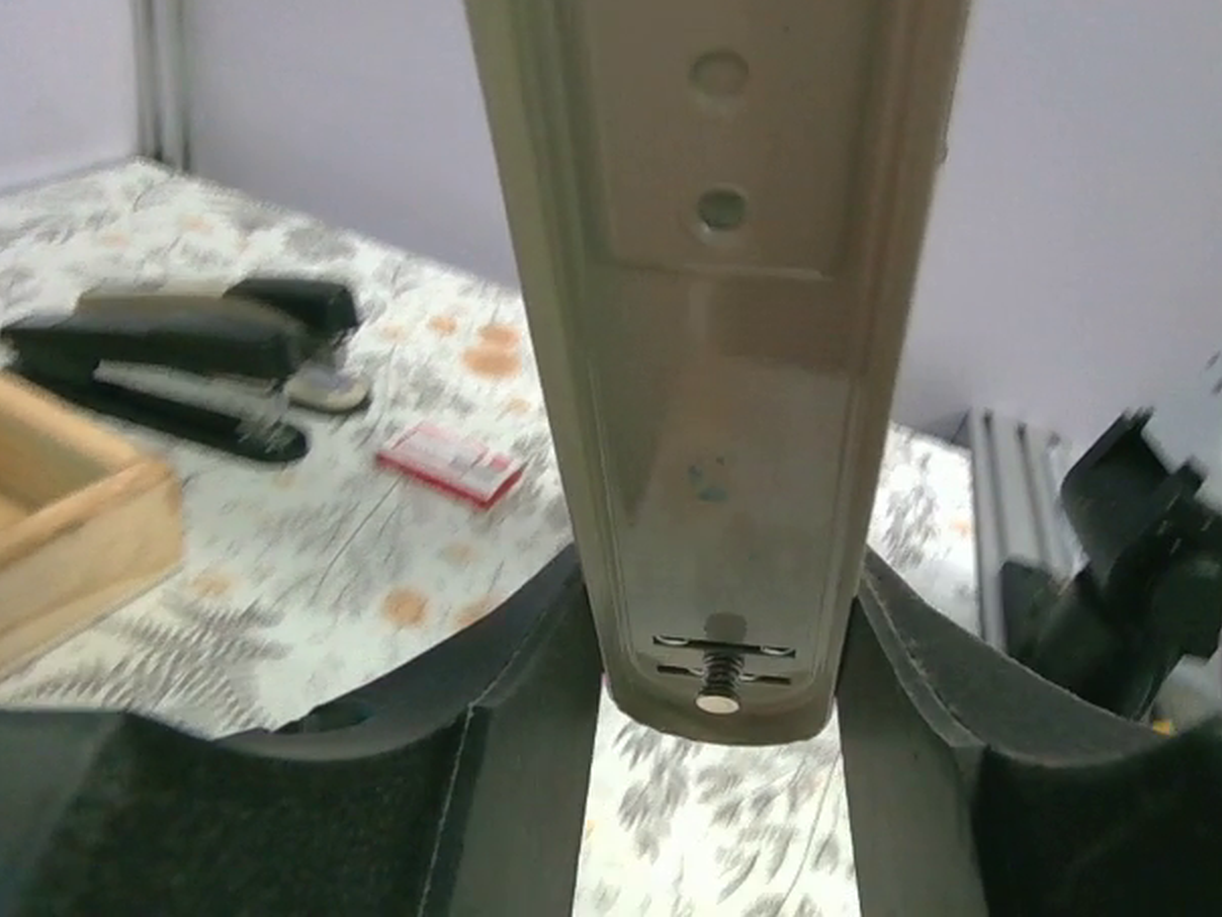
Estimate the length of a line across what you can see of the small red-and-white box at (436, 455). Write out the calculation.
Physical span ≈ 7.3 cm
Endpoints: (394, 437), (511, 489)
Span in pixels = sqrt((511 - 394)^2 + (489 - 437)^2) = 128 px
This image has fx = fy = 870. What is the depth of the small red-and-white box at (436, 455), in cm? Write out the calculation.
Depth = focal length * physical span / span in pixels = 870 * 7.3 / 128 = 49.6 cm
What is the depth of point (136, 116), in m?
0.722
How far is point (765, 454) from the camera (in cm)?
8.7
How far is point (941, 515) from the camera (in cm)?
59.2
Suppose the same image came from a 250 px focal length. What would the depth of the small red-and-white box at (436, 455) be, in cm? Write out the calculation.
Depth = focal length * physical span / span in pixels = 250 * 7.3 / 128 = 14.3 cm
